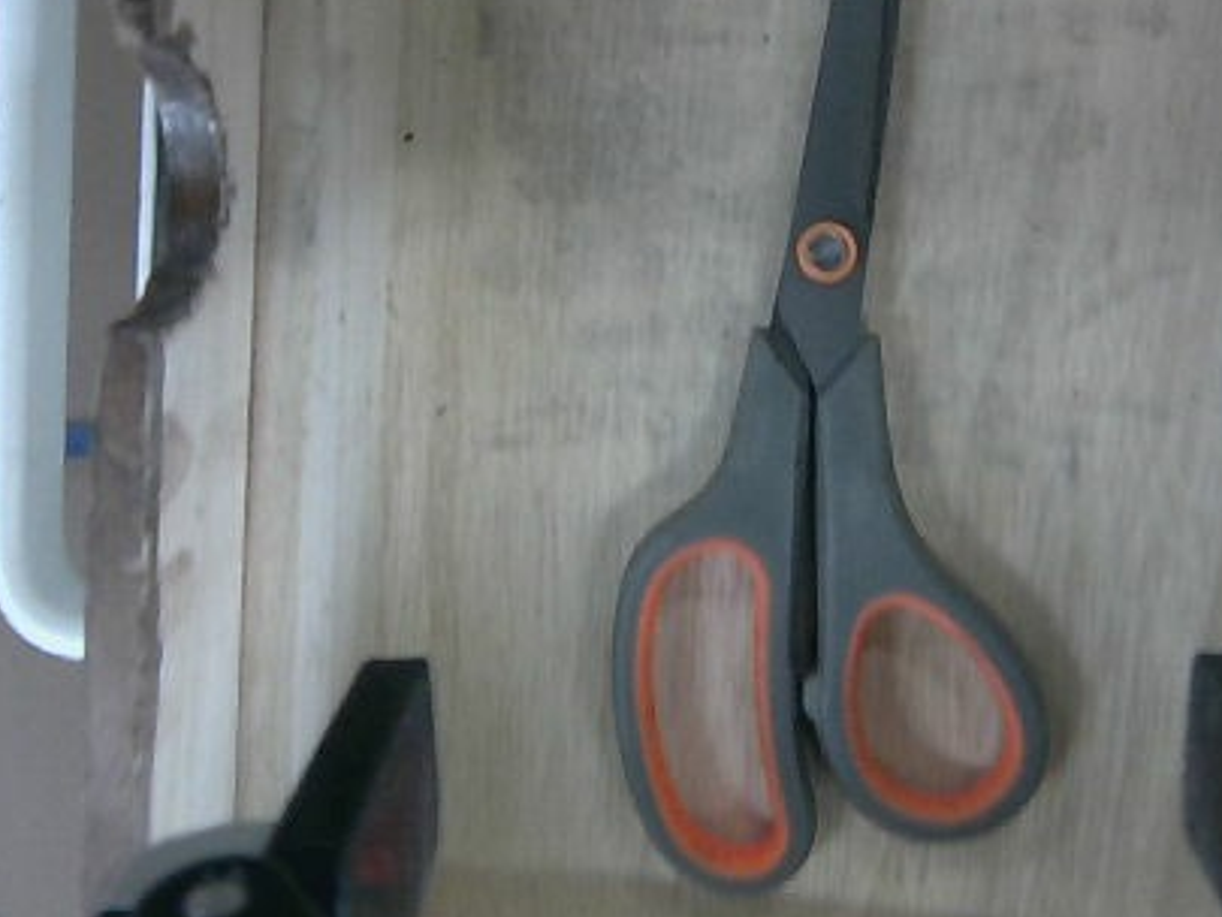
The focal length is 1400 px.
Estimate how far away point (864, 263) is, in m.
0.239
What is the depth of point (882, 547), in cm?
23.7
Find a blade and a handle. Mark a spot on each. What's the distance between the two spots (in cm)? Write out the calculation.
Blade: pixel (819, 312), depth ~ 24.0 cm
Handle: pixel (710, 640), depth ~ 25.0 cm
Offset in the image plane ~ 6.2 cm
Depth offset = 25.0 - 24.0 = 1.0 cm
Total distance = sqrt(offset in the image plane**2 + depth offset**2) = sqrt(6.2**2 + 1.0**2) = 6.3 cm
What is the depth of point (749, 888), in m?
0.250
